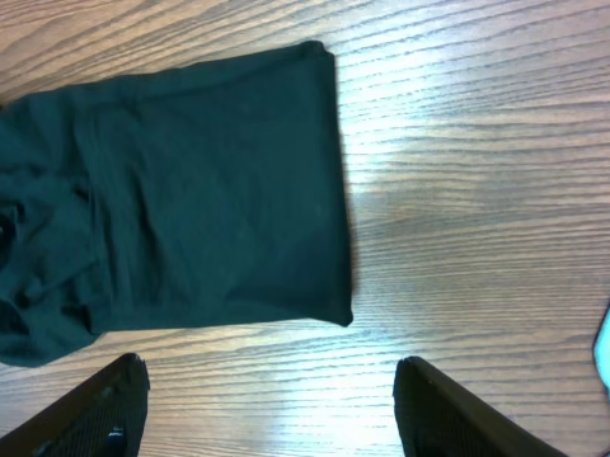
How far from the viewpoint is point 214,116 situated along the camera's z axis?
32.7cm

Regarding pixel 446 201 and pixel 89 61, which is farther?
pixel 89 61

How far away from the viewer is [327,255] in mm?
324

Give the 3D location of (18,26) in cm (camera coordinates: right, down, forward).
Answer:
(-25.6, -18.2, 34.4)

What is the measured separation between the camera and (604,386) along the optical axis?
1.041ft

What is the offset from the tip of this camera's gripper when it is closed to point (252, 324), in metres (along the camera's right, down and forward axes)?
(-0.038, 0.049, 0.264)

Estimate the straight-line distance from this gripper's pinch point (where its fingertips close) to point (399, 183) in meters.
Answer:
0.244

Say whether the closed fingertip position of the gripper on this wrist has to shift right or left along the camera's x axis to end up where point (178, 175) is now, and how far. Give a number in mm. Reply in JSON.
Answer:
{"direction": "left", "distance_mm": 98}

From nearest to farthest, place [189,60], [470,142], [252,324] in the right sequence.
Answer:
[470,142] → [189,60] → [252,324]

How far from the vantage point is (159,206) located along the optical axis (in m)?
0.341

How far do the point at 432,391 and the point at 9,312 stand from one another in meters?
0.407

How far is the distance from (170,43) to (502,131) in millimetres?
260

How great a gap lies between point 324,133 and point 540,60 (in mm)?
150

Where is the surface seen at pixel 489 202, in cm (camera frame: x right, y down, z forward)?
(13.2, -1.9, 30.7)

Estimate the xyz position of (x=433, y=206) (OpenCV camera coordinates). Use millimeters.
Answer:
(94, -16, 314)

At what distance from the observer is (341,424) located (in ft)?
1.186

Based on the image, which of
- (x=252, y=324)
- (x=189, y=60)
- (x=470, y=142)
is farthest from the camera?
(x=252, y=324)

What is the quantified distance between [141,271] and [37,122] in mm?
153

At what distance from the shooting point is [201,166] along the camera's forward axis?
1.100 feet

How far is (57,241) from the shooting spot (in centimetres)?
33.9

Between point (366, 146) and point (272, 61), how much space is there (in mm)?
97

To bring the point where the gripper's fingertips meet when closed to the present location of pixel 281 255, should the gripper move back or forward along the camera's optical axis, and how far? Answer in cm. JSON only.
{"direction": "forward", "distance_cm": 23.8}

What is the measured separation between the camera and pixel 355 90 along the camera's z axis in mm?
308

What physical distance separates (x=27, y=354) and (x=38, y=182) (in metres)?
0.169

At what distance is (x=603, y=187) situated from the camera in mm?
293

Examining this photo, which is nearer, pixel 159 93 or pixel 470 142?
pixel 470 142
